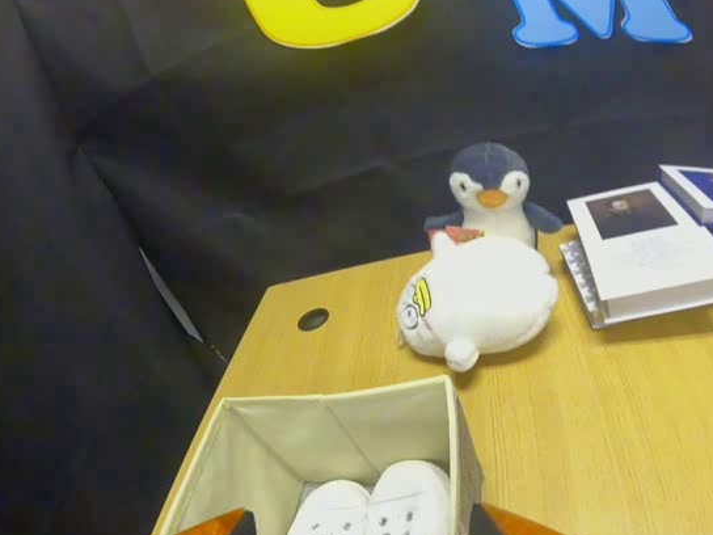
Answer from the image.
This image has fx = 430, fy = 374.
Between the table seen at <690, 464> and the spot at <581, 240>, how far is it? [inches]

Approximately 13.7 inches

Given the white plush toy seen at <477, 300> and the spot at <572, 184>, return the one farther from the camera.

The spot at <572, 184>

how far away is the table seen at <690, 464> from the camera in this shot
[inches]

Approximately 10.5 inches

Find out if the spot at <320, 297> is farther than 68 inches from the camera

No

Depth-wise, the spot at <581, 240> or the open beige fabric storage box seen at <296, 438>: which comes first?

The open beige fabric storage box seen at <296, 438>

Which of these is closer to the viewer: the penguin plush seen at <492, 196> or the spot at <345, 527>?

The spot at <345, 527>

Depth estimate for the spot at <95, 220>, please. [inches]

Approximately 32.4 inches

What depth does the camera see the spot at <16, 270> at? [inches]

Approximately 25.0 inches

